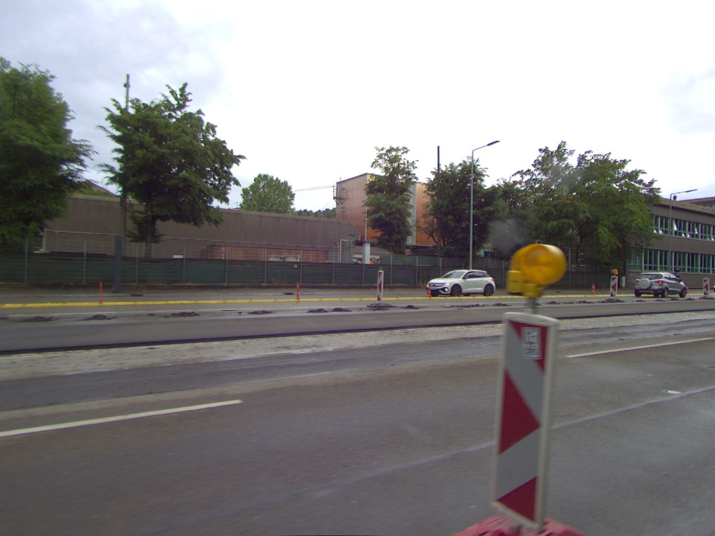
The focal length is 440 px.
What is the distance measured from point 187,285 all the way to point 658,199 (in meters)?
56.0

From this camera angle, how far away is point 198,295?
18.5m

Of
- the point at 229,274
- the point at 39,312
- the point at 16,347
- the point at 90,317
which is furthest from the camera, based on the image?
the point at 229,274

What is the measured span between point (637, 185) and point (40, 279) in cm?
5207

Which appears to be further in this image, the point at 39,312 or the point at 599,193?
the point at 599,193

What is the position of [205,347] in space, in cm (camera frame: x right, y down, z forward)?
(-274, 138, 777)

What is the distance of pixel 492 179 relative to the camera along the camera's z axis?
40.7 metres

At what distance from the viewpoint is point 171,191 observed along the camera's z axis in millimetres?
25110

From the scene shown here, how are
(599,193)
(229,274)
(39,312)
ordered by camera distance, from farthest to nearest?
(599,193) → (229,274) → (39,312)

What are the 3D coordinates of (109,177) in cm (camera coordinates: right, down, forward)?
(-1321, -461, 2273)

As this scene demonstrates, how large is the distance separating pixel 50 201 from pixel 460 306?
19.3 meters

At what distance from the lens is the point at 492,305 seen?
635 inches

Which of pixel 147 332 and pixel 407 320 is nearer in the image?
pixel 147 332

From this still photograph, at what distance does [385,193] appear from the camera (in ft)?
116

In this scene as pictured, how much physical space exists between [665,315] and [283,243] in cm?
3942

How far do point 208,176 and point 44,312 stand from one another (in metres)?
15.4

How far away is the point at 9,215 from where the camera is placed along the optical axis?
20.2 m

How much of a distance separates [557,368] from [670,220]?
62154mm

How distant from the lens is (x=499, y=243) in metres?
41.5

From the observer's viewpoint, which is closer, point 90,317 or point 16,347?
point 16,347

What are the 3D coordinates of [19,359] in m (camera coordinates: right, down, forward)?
(-5.22, 1.35, 6.49)

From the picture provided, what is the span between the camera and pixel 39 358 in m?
6.63

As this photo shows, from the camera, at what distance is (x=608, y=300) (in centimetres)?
2008
